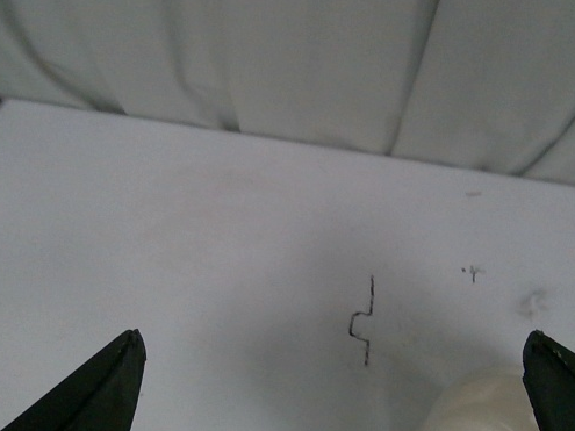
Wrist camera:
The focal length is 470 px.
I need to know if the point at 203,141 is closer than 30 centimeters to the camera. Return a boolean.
false

